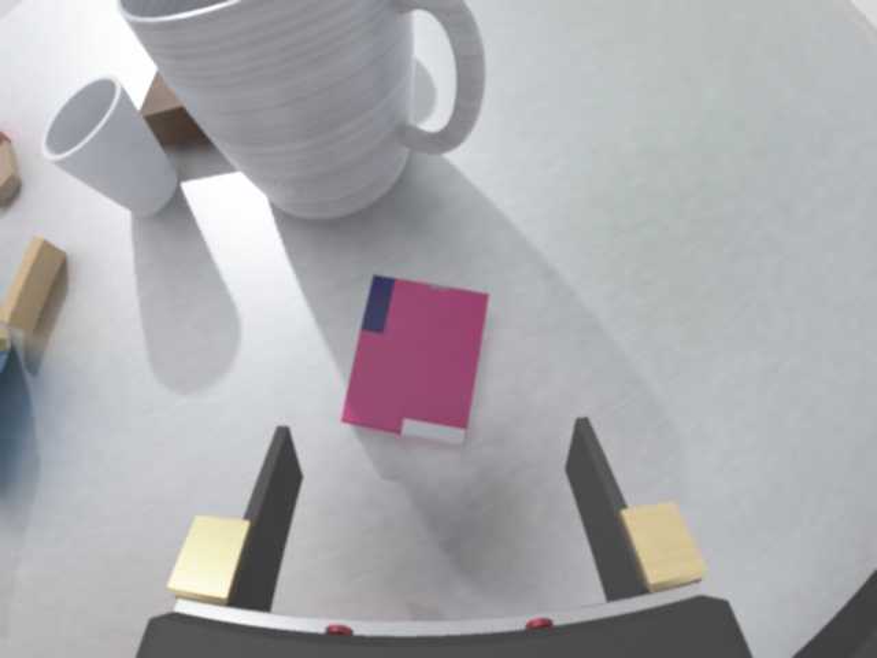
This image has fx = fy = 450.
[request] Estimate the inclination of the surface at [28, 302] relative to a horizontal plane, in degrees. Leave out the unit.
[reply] 90
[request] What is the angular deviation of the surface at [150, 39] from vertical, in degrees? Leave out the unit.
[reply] 1
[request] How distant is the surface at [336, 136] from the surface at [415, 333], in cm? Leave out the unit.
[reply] 7.5
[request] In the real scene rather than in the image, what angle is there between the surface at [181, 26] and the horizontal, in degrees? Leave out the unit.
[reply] 90
